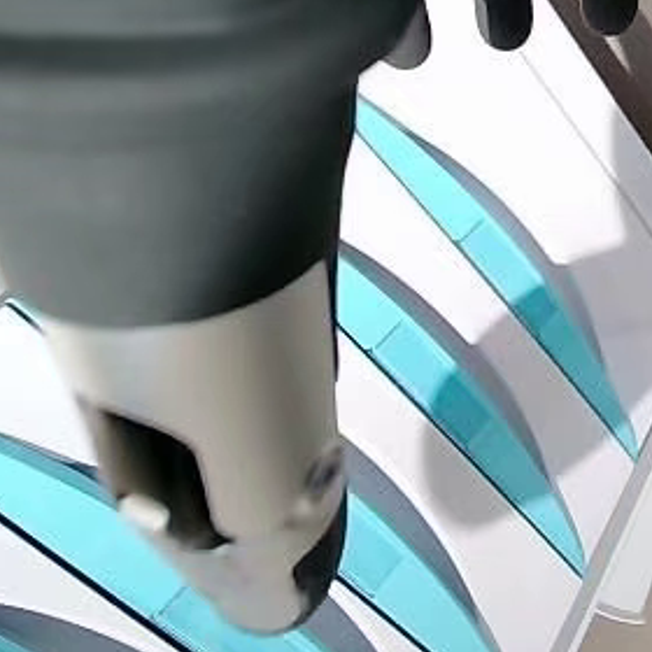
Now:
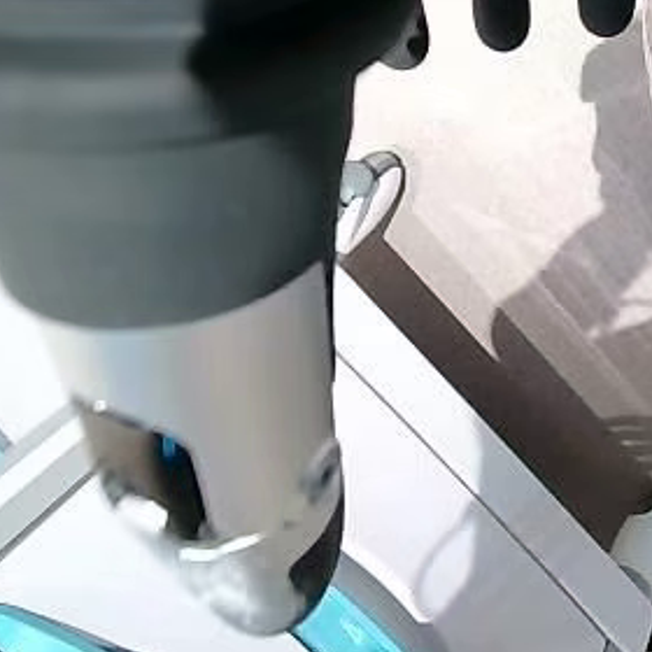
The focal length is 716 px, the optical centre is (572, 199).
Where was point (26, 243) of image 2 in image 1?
on the gripper
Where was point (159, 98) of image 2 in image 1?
on the gripper
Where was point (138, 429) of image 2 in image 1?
on the gripper
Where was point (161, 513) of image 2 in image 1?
on the gripper
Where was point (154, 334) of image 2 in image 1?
on the gripper
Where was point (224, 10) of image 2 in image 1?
on the gripper
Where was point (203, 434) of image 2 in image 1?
on the gripper
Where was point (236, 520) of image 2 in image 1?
on the gripper
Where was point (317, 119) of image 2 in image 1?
on the gripper
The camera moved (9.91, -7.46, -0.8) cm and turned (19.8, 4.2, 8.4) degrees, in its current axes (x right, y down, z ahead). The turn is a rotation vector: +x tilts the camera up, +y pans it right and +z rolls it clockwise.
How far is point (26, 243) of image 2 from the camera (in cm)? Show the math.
Match in image 1: it moves with the camera, so can't triangulate
Estimated depth ≈ 5.3 cm
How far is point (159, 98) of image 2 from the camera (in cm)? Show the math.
Match in image 1: it moves with the camera, so can't triangulate
Estimated depth ≈ 4.8 cm
